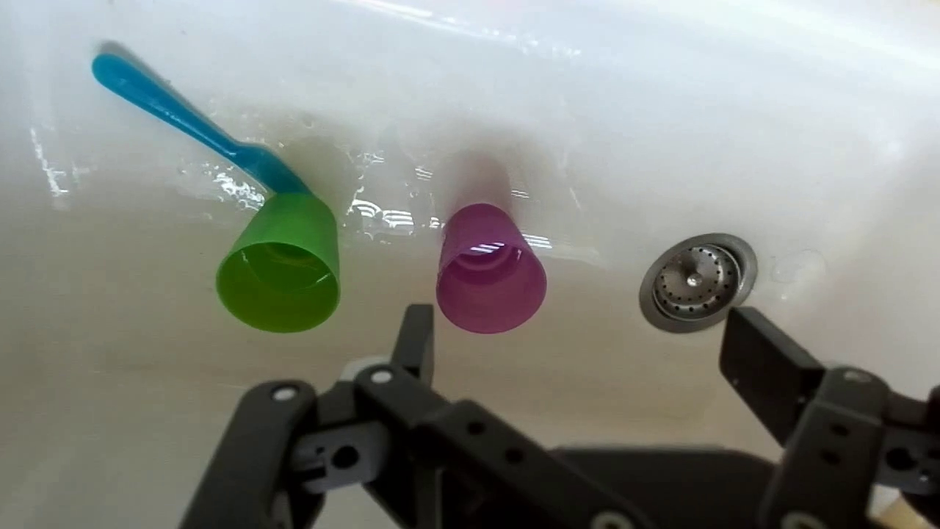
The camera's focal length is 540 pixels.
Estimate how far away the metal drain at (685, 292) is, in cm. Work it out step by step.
Real span ~ 10.9 cm
Endpoints: (651, 323), (743, 241)
Span in the image = sqrt((743 - 651)**2 + (323 - 241)**2) = 123 px
Distance from the camera = focal length * real span / span in the image = 540 * 10.9 / 123 = 47.9 cm
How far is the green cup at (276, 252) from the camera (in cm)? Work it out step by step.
Real span ~ 9.9 cm
Endpoints: (274, 196), (279, 331)
Span in the image = sqrt((279 - 274)**2 + (331 - 196)**2) = 135 px
Distance from the camera = focal length * real span / span in the image = 540 * 9.9 / 135 = 39.6 cm
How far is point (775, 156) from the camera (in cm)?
43.0
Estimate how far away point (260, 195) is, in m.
0.409
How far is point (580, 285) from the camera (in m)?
0.482
